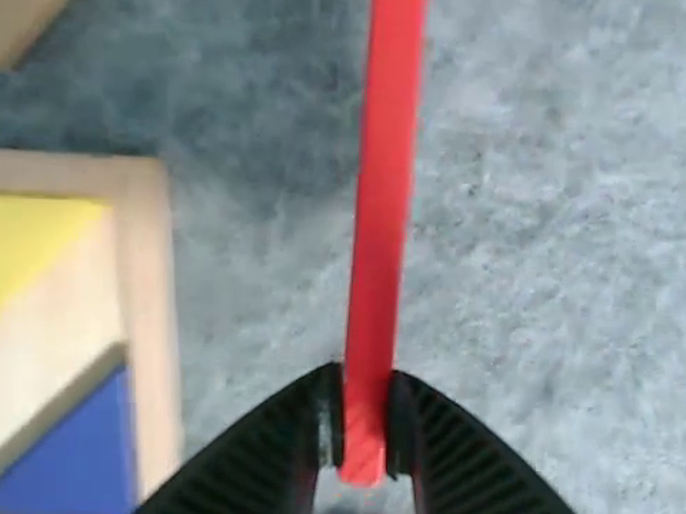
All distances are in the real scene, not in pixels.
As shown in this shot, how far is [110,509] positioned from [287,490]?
4.63 inches

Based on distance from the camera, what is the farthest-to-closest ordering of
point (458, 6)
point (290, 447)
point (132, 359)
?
point (132, 359) > point (458, 6) > point (290, 447)

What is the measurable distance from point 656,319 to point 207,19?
0.142 metres

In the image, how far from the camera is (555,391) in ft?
0.592

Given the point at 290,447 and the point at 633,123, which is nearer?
the point at 290,447

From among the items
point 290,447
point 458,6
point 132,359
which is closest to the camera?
point 290,447

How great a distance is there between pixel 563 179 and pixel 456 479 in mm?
97

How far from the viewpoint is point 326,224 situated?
0.568 feet

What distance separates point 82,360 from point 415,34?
0.428 ft

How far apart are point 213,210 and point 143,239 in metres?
0.019

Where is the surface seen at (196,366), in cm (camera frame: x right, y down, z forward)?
(-4.1, 3.1, 18.6)

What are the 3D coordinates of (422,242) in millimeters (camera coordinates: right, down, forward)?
(21, -4, 172)

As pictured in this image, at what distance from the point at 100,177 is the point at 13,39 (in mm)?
36

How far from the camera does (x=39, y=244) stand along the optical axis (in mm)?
170

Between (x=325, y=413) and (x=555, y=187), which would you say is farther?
(x=555, y=187)

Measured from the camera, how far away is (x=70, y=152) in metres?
0.173

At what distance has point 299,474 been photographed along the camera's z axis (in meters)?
0.100

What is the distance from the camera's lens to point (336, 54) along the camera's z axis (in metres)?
0.162

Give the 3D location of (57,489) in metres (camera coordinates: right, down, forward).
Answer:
(-0.079, 0.065, 0.188)

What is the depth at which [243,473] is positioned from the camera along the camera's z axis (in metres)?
0.096

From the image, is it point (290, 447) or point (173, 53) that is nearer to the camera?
point (290, 447)

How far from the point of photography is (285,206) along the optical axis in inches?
6.79

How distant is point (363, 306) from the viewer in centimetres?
12.0
